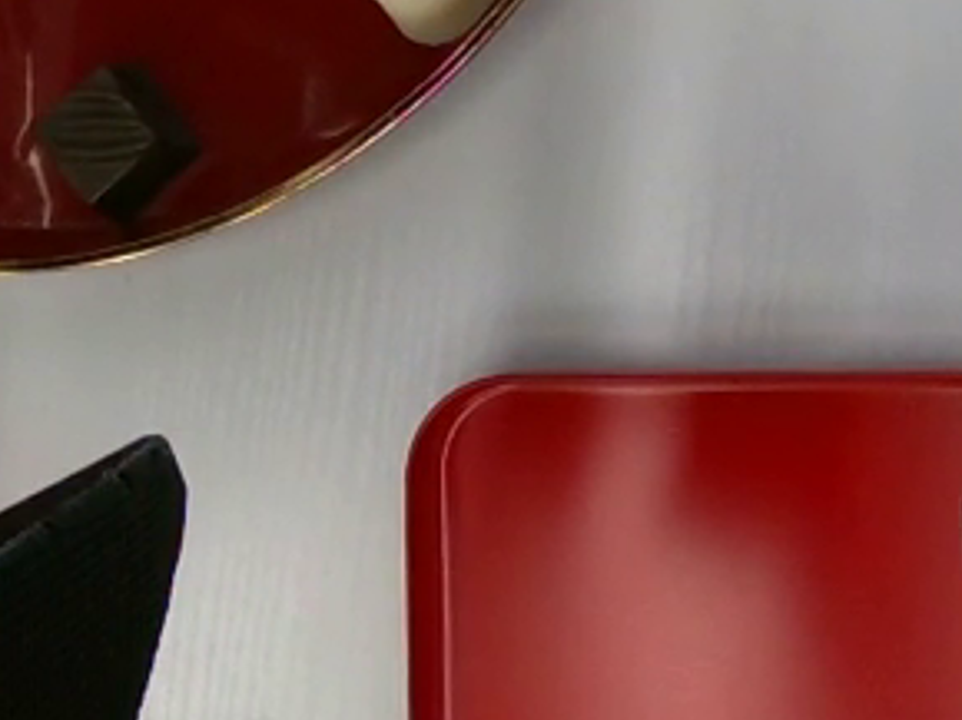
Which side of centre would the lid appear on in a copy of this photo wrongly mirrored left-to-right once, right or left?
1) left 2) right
1) left

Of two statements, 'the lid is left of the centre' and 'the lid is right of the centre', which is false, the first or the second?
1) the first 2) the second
1) the first

